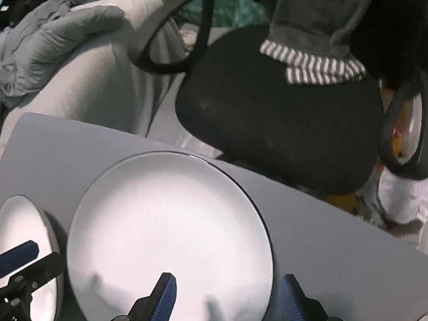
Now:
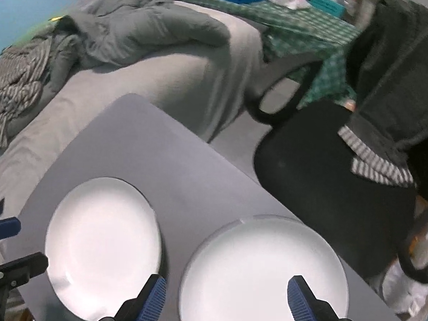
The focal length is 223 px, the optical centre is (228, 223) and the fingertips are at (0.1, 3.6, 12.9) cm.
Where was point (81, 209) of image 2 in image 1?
[10, 234]
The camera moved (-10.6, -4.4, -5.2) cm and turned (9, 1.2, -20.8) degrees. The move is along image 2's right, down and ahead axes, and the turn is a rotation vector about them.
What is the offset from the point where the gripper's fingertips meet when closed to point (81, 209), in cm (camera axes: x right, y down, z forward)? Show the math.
Match in image 1: (10, 234)
Lens distortion: too large to triangulate
Depth ≈ 24.5 cm
Right of the camera ≈ -19.2 cm
Down from the camera ≈ -1.8 cm
From the fingertips = (right, down, depth) - fingertips = (-19.2, -1.8, 24.5) - (0.1, 3.6, 12.9) = (-19.3, -5.4, 11.6) cm
Between the fingers? no
